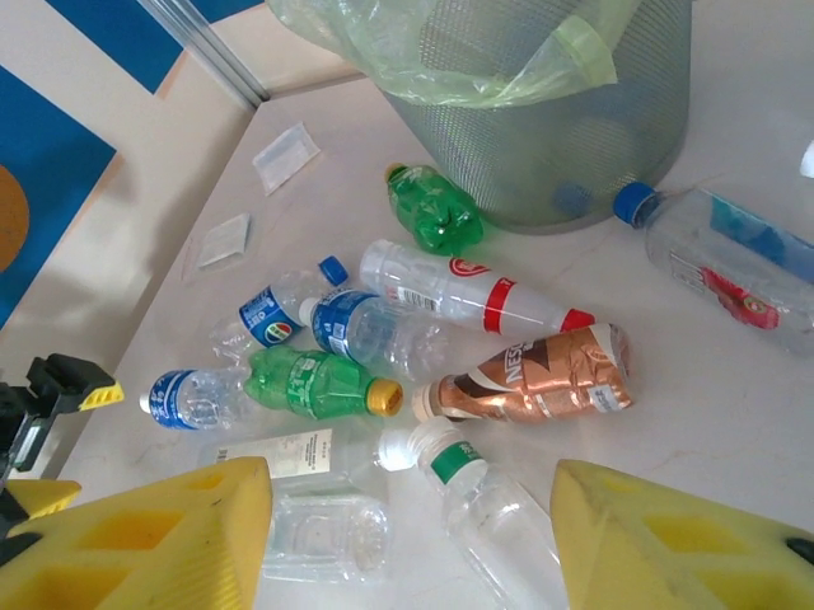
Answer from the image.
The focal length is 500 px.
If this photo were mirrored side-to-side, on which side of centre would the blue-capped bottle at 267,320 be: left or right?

right

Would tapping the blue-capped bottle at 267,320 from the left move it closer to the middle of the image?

yes

